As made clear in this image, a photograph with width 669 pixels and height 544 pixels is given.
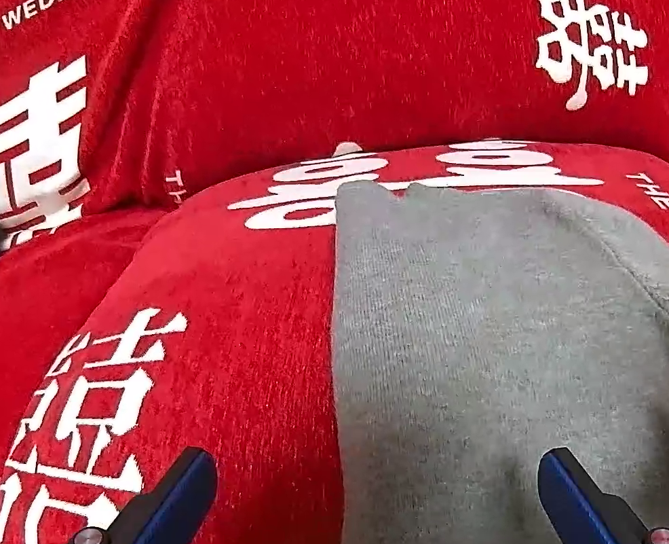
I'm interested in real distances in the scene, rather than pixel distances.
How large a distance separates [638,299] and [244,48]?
0.492m

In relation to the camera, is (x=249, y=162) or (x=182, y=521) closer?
(x=182, y=521)

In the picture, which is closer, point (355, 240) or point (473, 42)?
point (355, 240)

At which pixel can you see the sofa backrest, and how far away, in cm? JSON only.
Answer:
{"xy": [372, 40], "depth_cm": 44.7}

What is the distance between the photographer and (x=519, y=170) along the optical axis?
0.412 meters

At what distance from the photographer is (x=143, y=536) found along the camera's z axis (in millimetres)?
67

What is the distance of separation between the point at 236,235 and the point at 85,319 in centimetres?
18.1

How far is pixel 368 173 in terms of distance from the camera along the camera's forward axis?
0.460 m

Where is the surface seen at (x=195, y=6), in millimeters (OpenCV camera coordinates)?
(-190, -358, 456)

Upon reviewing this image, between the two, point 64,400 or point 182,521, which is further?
point 64,400

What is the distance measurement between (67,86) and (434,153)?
21.39 inches

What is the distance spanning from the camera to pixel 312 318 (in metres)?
0.258

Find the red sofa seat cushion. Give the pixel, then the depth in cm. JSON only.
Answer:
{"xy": [237, 346], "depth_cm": 25.1}

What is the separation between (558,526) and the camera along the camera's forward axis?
8.0 cm

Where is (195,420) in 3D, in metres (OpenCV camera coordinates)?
(-0.079, 0.080, 0.215)

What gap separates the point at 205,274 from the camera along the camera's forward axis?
33.0 centimetres

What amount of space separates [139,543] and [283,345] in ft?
0.593

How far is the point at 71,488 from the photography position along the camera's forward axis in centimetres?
19.5

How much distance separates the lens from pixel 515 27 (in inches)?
16.67
